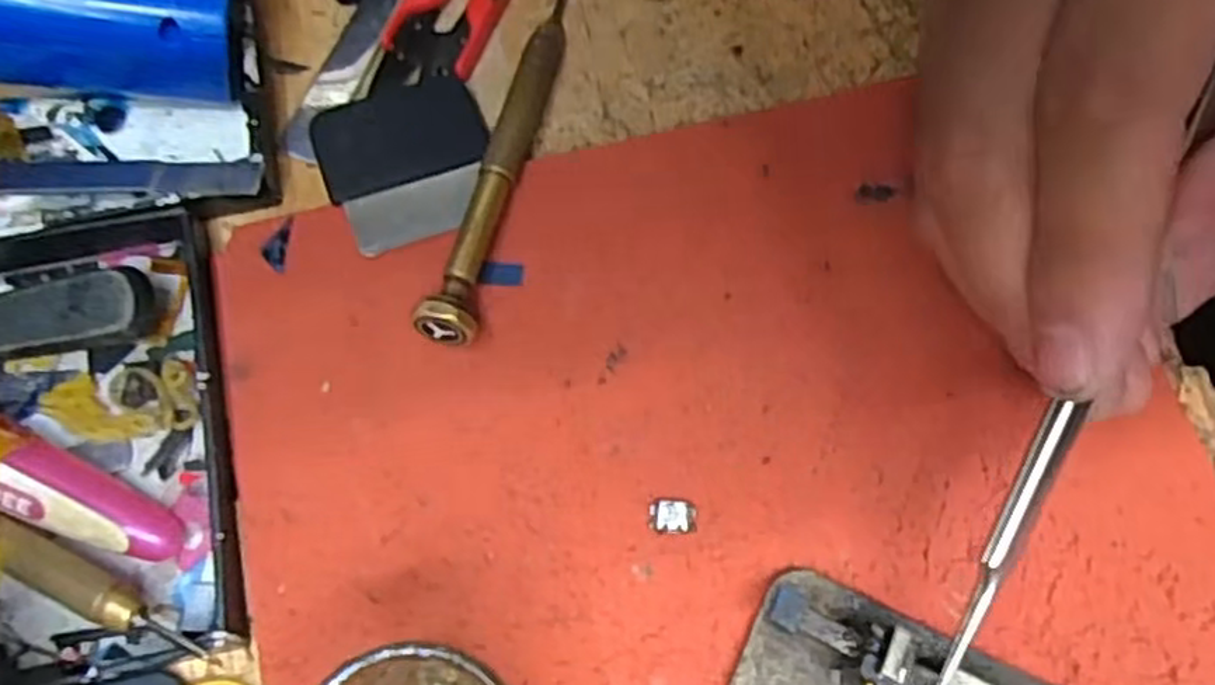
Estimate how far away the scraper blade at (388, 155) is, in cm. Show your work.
Edges: (324, 186), (489, 131)
Actual size ~ 4.2 cm
Apparent size = sqrt((489 - 324)**2 + (186 - 131)**2) = 174 px
Focal length ~ 930 px
Depth = focal length * actual size / apparent size = 930 * 4.2 / 174 = 22.4 cm
